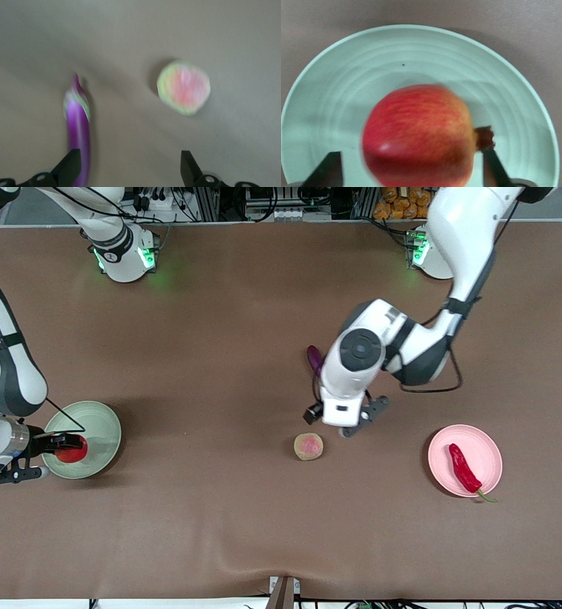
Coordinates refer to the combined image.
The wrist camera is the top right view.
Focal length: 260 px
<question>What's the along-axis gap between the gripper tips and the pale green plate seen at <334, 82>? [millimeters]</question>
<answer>Around 58 millimeters.</answer>
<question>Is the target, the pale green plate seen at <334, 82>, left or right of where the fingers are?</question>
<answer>Left.</answer>
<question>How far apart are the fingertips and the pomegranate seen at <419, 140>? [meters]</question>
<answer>Around 0.024 meters.</answer>
